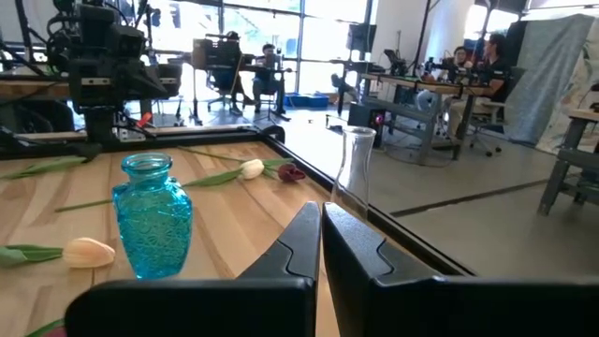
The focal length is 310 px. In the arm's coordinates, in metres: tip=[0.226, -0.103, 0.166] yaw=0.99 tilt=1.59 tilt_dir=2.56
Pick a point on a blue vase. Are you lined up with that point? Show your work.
Blue vase: at (151, 199)
Where the gripper would land if lowered straight down: below the image
Offset right in the image ≈ -0.140 m
Offset up in the image ≈ 0.157 m
Image right, in the arm's axes = (cos(yaw), sin(yaw)) = (cos(0.99), sin(0.99)) = (0.549, 0.836)
Image up, in the arm's axes = (-sin(yaw), cos(yaw)) = (-0.836, 0.549)
Move = offset right × image right + offset up × image up = -0.140 × (0.549, 0.836) + 0.157 × (-0.836, 0.549) = (-0.208, -0.031) m
Target = tip + move = (0.226, -0.103) + (-0.208, -0.031) = (0.018, -0.134) m
Distance to move = √((-0.208)² + (-0.031)²) = 0.210 m
Lined up (within 0.02 m)? 0.210 ≥ 0.02, so no
